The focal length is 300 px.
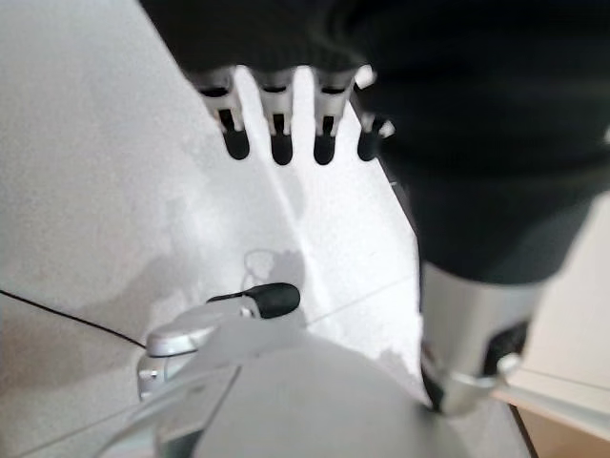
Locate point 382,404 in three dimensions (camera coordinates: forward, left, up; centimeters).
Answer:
(11.2, -2.7, -5.9)

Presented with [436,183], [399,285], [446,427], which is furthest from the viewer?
[399,285]

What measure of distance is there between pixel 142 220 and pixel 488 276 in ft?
2.299

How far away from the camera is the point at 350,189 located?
788 millimetres

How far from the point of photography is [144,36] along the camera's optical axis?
74.1 centimetres

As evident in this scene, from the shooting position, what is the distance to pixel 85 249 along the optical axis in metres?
0.600

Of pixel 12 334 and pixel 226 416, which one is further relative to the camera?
pixel 12 334

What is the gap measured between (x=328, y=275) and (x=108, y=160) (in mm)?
549

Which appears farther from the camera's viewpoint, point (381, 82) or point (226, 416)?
point (226, 416)

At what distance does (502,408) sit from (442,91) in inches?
34.57

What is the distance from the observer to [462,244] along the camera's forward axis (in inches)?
2.54

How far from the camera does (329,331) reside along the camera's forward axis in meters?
0.680

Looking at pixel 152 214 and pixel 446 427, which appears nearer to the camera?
pixel 446 427

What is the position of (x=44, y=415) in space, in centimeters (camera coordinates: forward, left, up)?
(52.9, 47.7, -30.3)

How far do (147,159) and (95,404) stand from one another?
0.500m

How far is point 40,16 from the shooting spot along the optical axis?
687 millimetres

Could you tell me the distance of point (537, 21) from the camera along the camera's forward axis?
0.140 feet

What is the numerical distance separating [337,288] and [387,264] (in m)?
0.151

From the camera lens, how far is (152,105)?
70.4 cm

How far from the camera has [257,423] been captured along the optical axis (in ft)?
0.328

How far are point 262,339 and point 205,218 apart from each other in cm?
48.0

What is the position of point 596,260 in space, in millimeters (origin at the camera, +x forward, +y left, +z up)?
(380, -363, -19)

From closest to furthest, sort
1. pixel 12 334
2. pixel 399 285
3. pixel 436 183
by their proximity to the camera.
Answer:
pixel 436 183 → pixel 12 334 → pixel 399 285
